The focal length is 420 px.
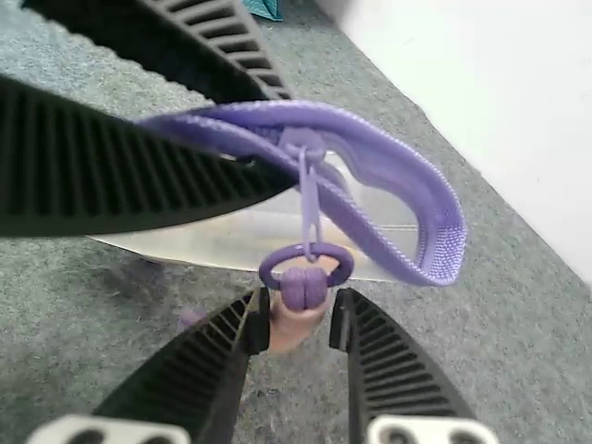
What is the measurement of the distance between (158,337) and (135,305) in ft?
0.085

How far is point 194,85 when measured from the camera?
3.51 inches

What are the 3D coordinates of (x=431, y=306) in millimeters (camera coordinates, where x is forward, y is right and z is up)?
(348, 106, -70)

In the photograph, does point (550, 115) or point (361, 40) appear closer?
point (550, 115)

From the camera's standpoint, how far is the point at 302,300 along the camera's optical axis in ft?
0.373

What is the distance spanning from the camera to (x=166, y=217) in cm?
7.3

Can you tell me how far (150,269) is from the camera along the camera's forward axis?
286 mm

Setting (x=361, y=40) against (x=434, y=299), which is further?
(x=361, y=40)

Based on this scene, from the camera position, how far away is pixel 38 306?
0.249 m

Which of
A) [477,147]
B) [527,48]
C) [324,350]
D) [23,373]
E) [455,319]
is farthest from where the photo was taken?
[477,147]

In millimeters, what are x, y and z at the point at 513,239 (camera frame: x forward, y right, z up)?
(438, 219, -17)

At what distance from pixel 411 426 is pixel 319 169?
0.182 ft

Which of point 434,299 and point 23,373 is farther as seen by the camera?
point 434,299

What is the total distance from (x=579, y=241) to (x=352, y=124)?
43.0 centimetres

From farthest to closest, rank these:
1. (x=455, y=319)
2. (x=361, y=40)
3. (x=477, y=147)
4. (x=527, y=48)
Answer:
(x=361, y=40), (x=477, y=147), (x=527, y=48), (x=455, y=319)

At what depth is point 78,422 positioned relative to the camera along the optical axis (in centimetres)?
6.6

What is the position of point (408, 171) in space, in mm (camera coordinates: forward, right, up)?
(130, 32, 16)

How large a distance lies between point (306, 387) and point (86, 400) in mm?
130

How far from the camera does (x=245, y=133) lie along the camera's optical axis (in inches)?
3.35

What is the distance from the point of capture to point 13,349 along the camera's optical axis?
232 millimetres

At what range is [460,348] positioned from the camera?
1.093 ft

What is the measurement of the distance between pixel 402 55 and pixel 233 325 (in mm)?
497

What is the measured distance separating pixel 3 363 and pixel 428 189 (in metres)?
0.240
